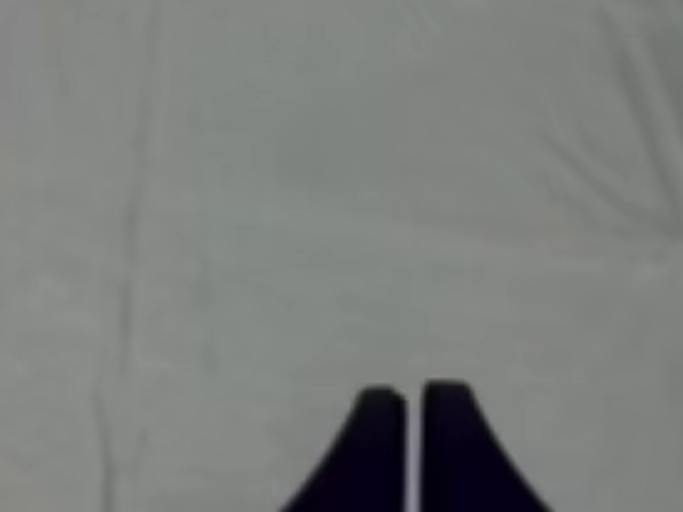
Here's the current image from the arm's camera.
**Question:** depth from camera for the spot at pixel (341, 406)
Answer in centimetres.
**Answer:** 29.6 cm.

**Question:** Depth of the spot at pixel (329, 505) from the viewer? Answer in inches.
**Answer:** It's about 3.2 in away.

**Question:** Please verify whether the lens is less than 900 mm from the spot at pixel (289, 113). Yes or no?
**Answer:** Yes

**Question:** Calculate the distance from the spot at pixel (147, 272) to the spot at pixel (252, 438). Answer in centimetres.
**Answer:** approx 7.0 cm

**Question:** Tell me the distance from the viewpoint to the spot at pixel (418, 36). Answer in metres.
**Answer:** Maybe 0.421 m.

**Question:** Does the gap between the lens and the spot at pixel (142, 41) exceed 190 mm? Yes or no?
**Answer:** Yes

